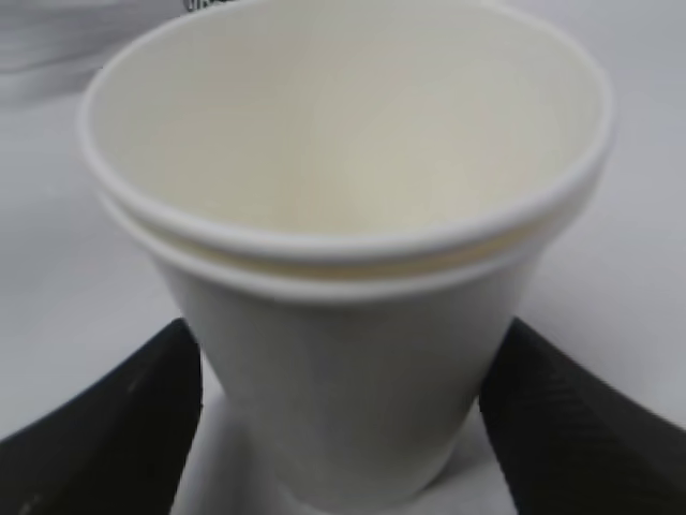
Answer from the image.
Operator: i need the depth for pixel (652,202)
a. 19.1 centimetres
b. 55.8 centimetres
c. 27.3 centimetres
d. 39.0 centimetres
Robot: a
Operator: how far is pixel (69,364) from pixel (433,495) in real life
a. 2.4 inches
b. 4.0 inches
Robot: b
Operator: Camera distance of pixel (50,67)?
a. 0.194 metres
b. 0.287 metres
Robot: b
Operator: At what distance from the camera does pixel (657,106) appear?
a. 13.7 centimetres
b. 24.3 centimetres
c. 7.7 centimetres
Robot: b
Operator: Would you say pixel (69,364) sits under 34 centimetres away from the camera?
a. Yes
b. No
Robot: a
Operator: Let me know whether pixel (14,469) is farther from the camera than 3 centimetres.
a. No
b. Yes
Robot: b
